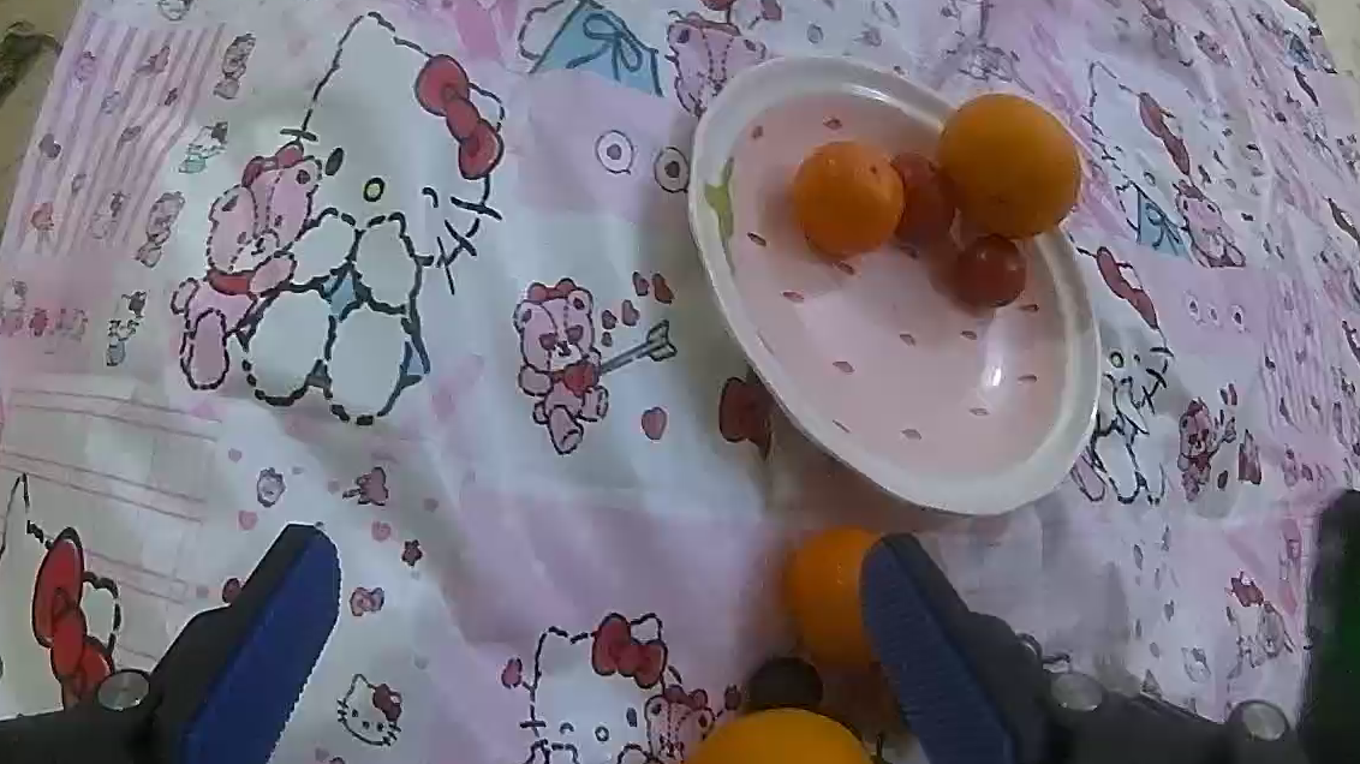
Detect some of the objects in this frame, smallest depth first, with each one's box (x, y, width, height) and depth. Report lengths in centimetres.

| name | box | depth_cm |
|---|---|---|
| orange fruit | [782, 526, 97, 143] | 20.3 |
| orange fruit | [936, 94, 145, 146] | 25.5 |
| orange fruit | [791, 141, 112, 118] | 25.6 |
| pink plate | [688, 58, 412, 456] | 26.5 |
| red grape | [950, 235, 77, 75] | 27.8 |
| red grape | [893, 154, 63, 92] | 28.0 |

